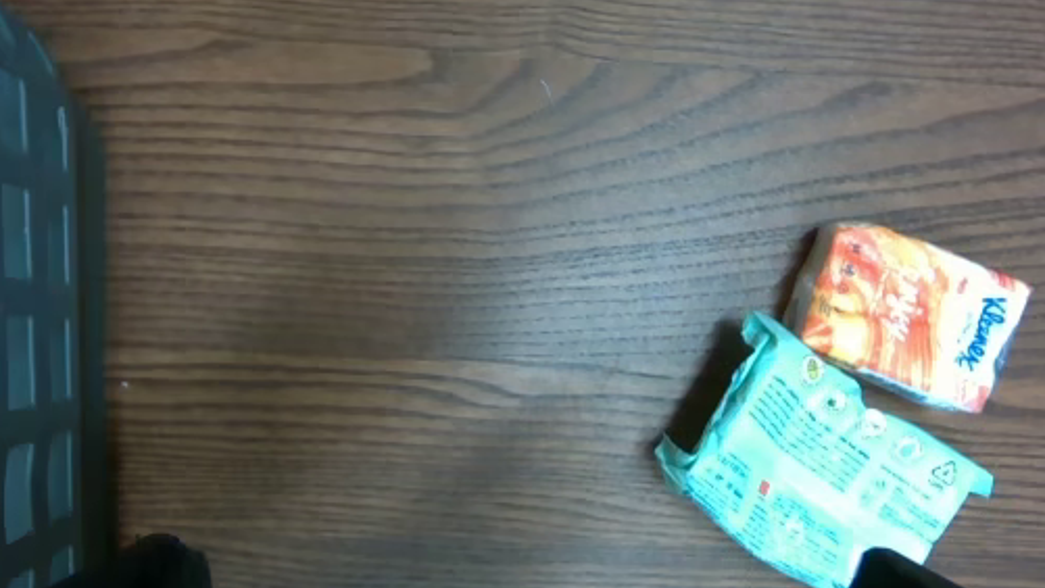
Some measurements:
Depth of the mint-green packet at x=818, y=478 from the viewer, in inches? approx. 9.8 in
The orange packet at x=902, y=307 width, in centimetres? approx. 5.4 cm
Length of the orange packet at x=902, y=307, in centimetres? approx. 8.0 cm
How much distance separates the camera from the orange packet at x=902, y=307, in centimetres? approx. 24.9 cm
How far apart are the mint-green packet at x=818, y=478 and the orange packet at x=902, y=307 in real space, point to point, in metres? approx. 0.070 m
